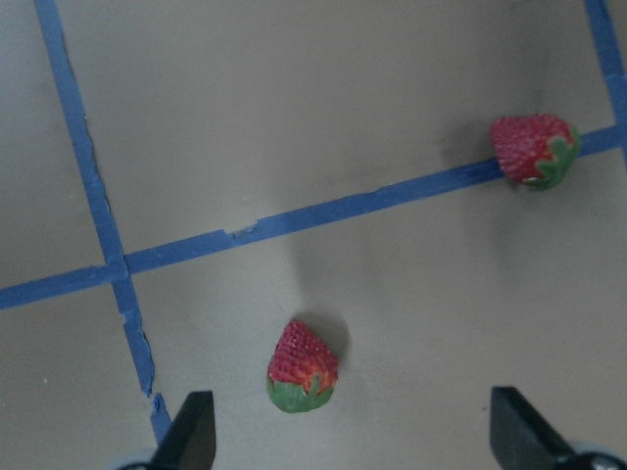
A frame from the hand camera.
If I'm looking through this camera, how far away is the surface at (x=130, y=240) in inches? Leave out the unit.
8.5
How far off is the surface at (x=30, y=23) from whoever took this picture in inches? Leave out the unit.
8.3
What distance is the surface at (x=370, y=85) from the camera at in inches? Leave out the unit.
8.2
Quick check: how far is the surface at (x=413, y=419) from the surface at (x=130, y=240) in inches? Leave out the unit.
6.2
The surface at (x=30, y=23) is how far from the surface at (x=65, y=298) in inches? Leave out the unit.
5.1
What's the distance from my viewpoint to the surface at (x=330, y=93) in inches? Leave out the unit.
8.2
